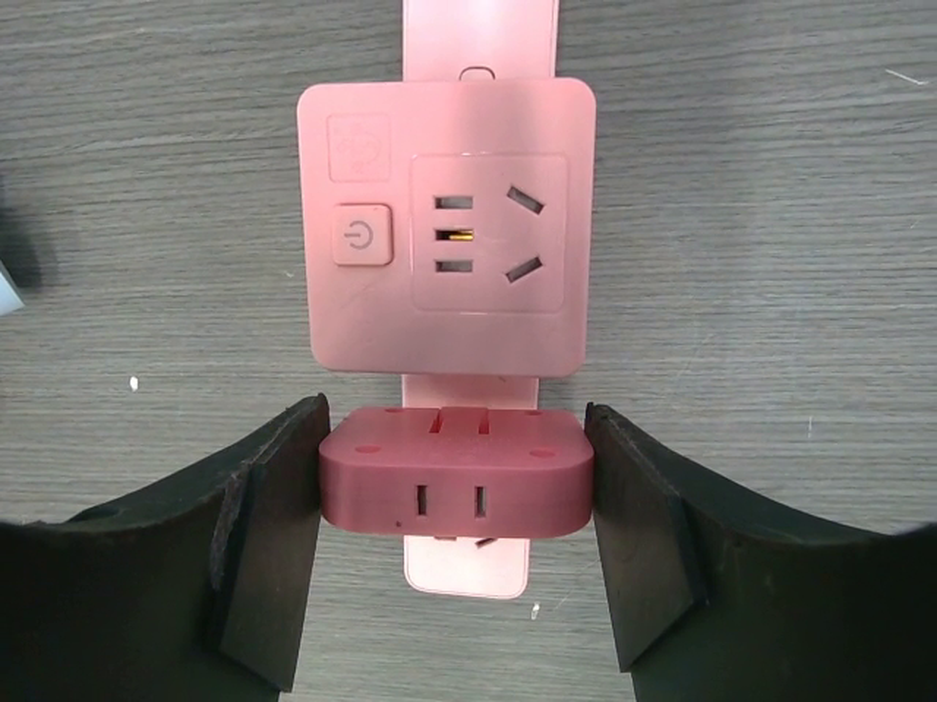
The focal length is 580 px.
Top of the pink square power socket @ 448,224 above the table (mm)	84
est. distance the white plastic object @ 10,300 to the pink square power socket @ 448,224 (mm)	183
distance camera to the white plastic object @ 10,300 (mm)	204
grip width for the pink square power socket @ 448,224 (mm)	59
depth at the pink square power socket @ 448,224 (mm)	118
